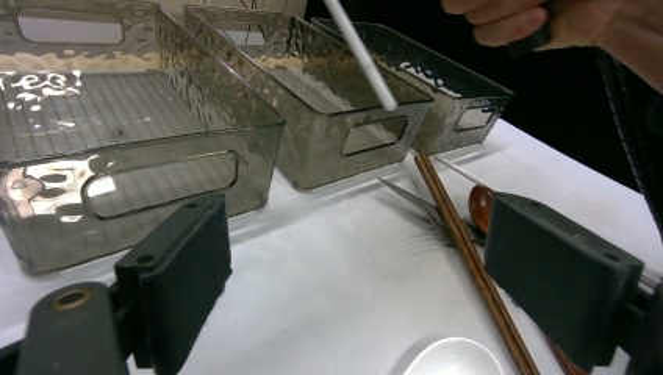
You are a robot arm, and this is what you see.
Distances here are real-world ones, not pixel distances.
distance the spot at pixel (526, 225) to the spot at pixel (476, 317)	0.181 metres
depth reading for the spot at pixel (163, 80)	0.382 metres
distance the spot at pixel (407, 263) to the spot at pixel (163, 80)	0.330 metres
the spot at pixel (268, 172) distance to camera	0.244 metres
closer to camera (the spot at pixel (407, 263) vs the spot at pixel (111, 147))	The spot at pixel (111, 147)
the spot at pixel (476, 317) z-depth	0.235 metres
